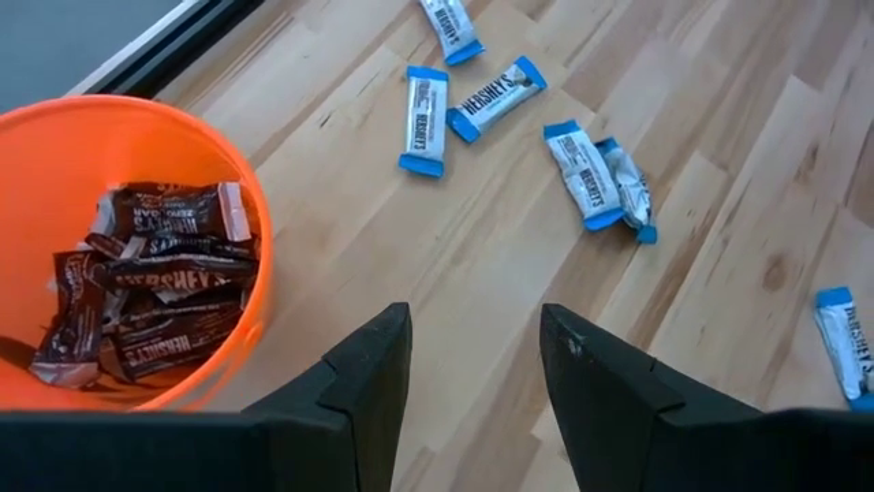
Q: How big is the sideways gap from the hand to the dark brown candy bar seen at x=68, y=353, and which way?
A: left 19.1 centimetres
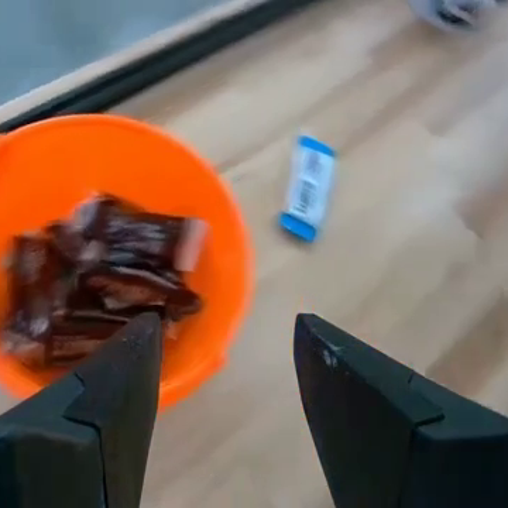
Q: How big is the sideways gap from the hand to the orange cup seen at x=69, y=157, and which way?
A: left 7.8 centimetres
